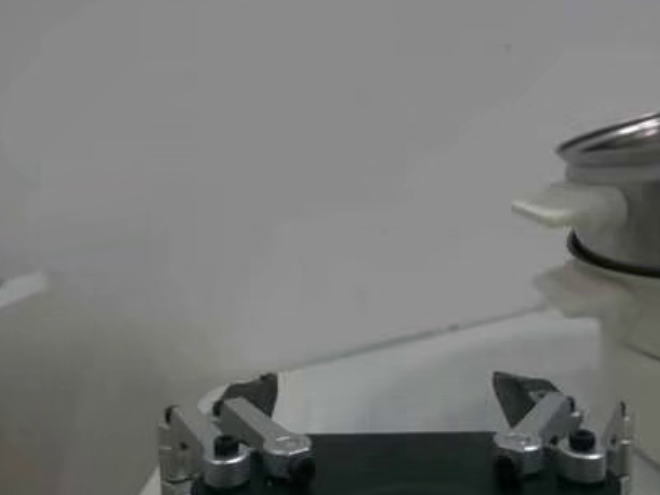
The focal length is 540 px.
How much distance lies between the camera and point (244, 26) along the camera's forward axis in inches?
24.45

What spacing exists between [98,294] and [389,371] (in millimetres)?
385

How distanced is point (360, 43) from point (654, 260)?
1.419 ft

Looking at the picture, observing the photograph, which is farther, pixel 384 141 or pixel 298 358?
pixel 298 358

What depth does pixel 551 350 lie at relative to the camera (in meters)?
0.56

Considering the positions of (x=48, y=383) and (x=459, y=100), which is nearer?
(x=459, y=100)

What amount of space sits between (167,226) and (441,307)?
36.0 cm

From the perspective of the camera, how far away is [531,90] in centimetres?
61.6

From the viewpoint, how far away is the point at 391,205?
0.66 metres

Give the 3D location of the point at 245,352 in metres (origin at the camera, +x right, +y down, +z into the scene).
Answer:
(-0.109, 0.137, 0.711)

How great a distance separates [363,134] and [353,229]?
11.5 cm

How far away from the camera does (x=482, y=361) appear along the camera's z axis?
0.58 m

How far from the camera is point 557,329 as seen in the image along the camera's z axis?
60.4cm

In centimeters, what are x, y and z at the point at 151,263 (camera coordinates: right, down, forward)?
(-22.5, 2.1, 69.1)

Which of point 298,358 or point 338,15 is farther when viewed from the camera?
point 298,358

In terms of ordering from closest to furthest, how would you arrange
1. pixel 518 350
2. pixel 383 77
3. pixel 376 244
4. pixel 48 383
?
pixel 518 350 < pixel 383 77 < pixel 376 244 < pixel 48 383

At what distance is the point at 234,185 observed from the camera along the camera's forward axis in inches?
26.07

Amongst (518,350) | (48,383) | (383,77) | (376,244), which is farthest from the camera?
(48,383)

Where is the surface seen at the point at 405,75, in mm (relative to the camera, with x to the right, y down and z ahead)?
(89, -199, 622)

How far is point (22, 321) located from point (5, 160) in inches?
8.12

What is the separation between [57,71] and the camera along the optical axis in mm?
644

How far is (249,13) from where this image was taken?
618 mm

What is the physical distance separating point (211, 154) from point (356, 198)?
7.19 inches
